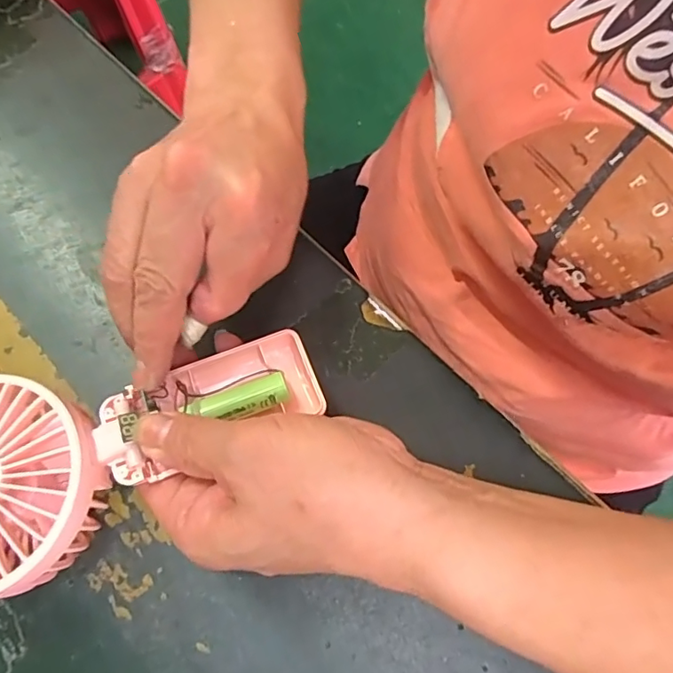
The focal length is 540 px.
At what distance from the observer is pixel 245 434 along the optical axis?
189 mm

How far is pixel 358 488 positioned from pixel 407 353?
0.112 m

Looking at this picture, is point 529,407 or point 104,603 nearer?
point 104,603

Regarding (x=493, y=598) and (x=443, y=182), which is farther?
(x=443, y=182)

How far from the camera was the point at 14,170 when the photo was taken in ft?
1.040

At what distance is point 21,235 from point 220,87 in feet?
0.490

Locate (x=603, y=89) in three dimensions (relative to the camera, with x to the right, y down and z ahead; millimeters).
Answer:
(98, -91, 204)

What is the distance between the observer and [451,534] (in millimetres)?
178

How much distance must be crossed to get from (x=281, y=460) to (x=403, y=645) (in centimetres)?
11.5

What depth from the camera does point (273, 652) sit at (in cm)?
22.8

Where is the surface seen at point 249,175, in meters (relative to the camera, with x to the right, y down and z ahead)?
(-0.034, -0.062, 0.206)

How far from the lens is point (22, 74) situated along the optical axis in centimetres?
34.6

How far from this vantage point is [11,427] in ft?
0.709

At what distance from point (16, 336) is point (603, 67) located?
29.4 cm

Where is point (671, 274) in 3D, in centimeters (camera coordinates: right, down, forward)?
(12.0, -2.2, 19.7)

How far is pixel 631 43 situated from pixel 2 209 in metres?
0.321

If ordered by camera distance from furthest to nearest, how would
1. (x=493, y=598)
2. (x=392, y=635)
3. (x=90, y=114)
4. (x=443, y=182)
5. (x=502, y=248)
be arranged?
(x=90, y=114), (x=443, y=182), (x=502, y=248), (x=392, y=635), (x=493, y=598)

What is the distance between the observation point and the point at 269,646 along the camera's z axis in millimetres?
229

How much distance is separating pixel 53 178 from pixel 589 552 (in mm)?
330

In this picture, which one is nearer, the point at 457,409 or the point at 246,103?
the point at 246,103

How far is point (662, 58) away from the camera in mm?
189

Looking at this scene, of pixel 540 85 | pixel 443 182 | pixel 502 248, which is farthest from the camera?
pixel 443 182

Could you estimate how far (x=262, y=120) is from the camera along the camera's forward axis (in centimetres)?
23.9
